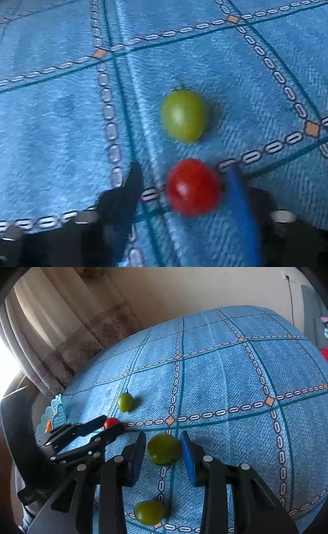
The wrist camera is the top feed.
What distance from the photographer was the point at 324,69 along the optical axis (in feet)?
0.558

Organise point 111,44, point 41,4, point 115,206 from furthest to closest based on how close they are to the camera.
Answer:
1. point 41,4
2. point 111,44
3. point 115,206

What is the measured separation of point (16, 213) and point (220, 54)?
0.612 ft

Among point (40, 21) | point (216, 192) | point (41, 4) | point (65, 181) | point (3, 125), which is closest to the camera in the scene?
point (216, 192)

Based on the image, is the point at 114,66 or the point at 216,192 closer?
the point at 216,192

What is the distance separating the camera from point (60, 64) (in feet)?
0.663

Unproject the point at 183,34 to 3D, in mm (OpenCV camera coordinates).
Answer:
(17, -86, 209)

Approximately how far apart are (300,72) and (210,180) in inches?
4.79

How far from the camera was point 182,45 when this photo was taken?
20.2 centimetres

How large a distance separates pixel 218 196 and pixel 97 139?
0.084 m

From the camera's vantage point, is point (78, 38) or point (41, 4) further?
point (41, 4)

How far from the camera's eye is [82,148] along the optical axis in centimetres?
15.7

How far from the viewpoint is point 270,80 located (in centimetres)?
17.1

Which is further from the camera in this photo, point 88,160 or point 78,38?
point 78,38

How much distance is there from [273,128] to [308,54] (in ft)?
0.286

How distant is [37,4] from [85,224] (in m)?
0.308

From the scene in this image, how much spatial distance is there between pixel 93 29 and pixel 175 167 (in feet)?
0.561

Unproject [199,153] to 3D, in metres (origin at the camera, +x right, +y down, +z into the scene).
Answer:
(0.021, 0.012, 0.148)

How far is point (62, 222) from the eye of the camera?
131 mm

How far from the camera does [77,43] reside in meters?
0.216

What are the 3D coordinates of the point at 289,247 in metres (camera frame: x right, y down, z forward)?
(0.038, 0.036, 0.066)

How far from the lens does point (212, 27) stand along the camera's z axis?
0.211 metres

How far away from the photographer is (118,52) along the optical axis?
0.664 ft
